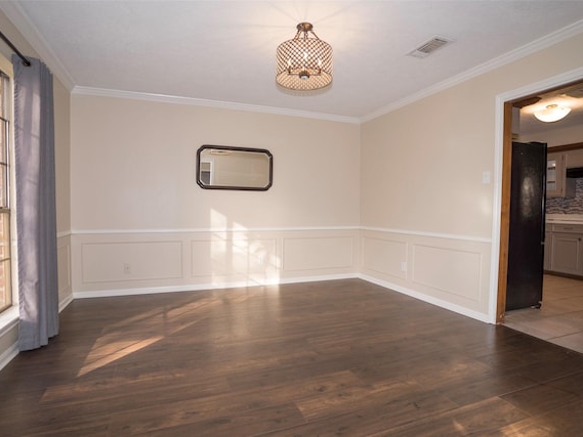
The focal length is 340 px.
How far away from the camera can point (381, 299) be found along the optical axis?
4250 millimetres

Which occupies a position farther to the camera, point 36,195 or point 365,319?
point 365,319

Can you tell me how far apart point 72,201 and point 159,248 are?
1.16 meters

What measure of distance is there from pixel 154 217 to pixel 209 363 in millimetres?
2498

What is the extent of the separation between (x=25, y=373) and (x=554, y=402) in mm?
3376

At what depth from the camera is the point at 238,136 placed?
4.76m

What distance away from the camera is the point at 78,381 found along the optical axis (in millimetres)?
2189

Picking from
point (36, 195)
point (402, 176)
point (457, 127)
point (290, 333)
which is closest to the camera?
point (36, 195)

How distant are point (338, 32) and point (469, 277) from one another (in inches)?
109

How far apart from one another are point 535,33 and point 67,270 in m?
5.17

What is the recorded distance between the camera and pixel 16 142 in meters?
2.49

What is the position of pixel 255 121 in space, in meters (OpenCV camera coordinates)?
(-0.51, -1.38, 4.84)

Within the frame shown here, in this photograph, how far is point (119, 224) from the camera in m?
4.25

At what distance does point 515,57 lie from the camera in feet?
10.4

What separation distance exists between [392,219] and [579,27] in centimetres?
273

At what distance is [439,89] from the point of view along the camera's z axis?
399 cm

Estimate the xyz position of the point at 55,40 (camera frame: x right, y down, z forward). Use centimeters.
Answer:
(-203, -153, 289)

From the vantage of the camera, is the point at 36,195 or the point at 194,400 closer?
the point at 194,400

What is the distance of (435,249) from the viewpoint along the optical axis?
4.09m

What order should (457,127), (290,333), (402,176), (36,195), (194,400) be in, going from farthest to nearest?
1. (402,176)
2. (457,127)
3. (290,333)
4. (36,195)
5. (194,400)

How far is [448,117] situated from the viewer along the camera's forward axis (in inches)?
154

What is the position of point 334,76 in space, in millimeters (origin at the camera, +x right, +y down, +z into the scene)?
(463, -1539, 3694)
